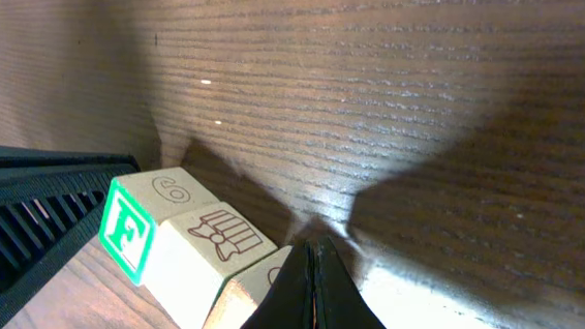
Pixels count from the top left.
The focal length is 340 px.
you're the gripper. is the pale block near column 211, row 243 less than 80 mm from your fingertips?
Yes.
